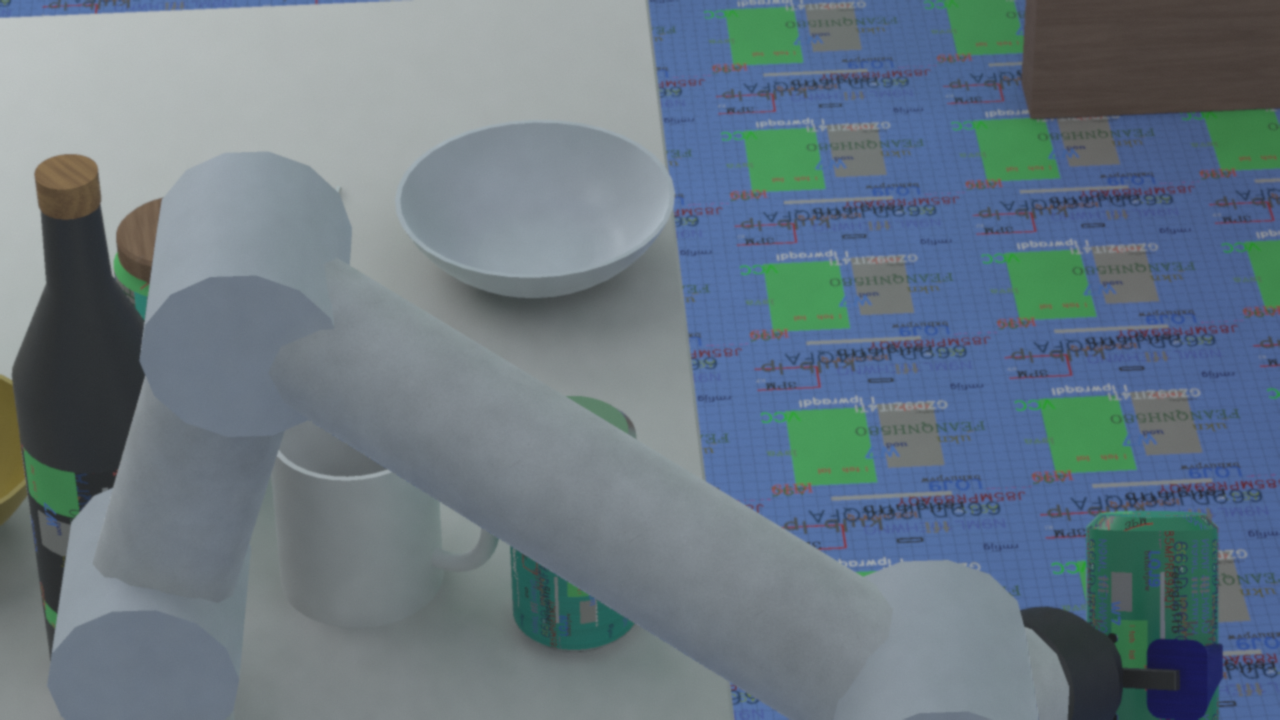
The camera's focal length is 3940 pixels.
Q: Find the difference in distance from the camera, pixel (1019, 267) versus pixel (33, 257). Measure in metres. A rough figure will do. Answer in a sentence.
A: I'd say 1.5 m.
Q: Find the difference in distance from the camera, pixel (669, 85) versus the bowl at pixel (535, 206). Measure in metres. A rough figure will do. Answer in a sentence.
A: I'd say 1.7 m.
Q: Find the difference in distance from the camera, pixel (547, 223) versus pixel (209, 378). Measure in metres. A rough figure will do. Answer in a sentence.
A: I'd say 0.7 m.
Q: Find the difference in distance from the camera, pixel (16, 149) versus pixel (558, 571). Measure in metres. A rough figure will do. Answer in a sentence.
A: I'd say 0.8 m.
Q: Give me the direct distance from pixel (558, 571) to pixel (547, 223). Measure in metres. A rough figure will do. Tell me briefly.
A: Looks like 0.7 m.
